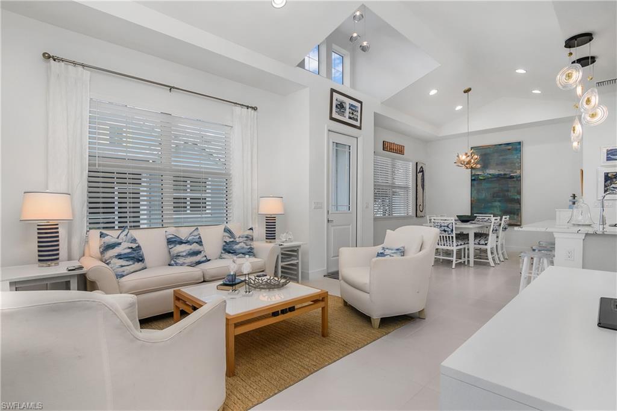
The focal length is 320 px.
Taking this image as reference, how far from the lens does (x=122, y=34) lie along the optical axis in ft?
10.8

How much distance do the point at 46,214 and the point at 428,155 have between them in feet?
27.7

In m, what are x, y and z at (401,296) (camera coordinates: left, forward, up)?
(-0.84, 2.89, -0.82)

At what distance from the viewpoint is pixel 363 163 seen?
5.68m

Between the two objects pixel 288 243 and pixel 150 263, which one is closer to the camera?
pixel 150 263

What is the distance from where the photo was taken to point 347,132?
17.7 feet

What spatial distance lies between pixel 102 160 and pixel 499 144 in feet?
26.3

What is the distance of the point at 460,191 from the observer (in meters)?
8.23

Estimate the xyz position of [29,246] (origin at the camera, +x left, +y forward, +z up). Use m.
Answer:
(2.60, 2.98, -0.38)

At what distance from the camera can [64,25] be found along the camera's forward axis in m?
3.12

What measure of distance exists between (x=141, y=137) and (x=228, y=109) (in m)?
1.28

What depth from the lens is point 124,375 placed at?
1087 mm

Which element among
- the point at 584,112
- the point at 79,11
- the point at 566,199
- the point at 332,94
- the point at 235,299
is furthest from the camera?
the point at 566,199

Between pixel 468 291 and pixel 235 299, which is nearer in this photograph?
pixel 235 299

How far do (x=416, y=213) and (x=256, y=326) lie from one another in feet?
23.0

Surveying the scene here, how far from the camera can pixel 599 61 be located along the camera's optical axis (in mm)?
4230

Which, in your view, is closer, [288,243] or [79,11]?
[79,11]

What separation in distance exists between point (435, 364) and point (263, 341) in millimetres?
1298

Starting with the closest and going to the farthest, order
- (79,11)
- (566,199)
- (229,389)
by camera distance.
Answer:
(229,389), (79,11), (566,199)

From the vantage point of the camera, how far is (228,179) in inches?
179

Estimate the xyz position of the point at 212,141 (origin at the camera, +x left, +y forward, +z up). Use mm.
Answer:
(1313, 4363, 869)

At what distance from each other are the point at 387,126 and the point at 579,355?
6783mm

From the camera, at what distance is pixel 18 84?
2.94 metres
